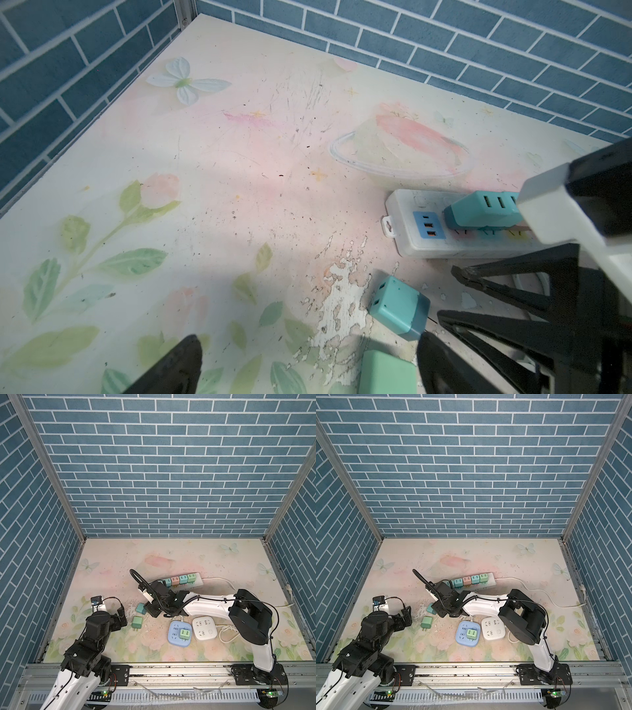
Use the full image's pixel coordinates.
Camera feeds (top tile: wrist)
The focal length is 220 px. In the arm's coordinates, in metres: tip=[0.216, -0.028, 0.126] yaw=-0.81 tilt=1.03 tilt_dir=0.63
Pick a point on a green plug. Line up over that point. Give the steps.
Green plug: at (386, 373)
Where the gripper would land: (274, 353)
Offset right in the image ≈ 0.092 m
Offset up in the image ≈ -0.015 m
Image right, in the arm's axes = (cos(yaw), sin(yaw)) = (cos(-0.81), sin(-0.81)) = (0.689, -0.724)
Image up, in the arm's axes = (-sin(yaw), cos(yaw)) = (0.724, 0.689)
Move = offset right · image right + offset up · image up = 0.092 · (0.689, -0.724) + (-0.015) · (0.724, 0.689) = (0.053, -0.077) m
New position = tip + move = (0.216, -0.028) + (0.053, -0.077) = (0.269, -0.105) m
Distance to move = √(0.053² + (-0.077)²) = 0.093 m
Lined up before moving (within 0.02 m)? 0.093 ≥ 0.02, so no
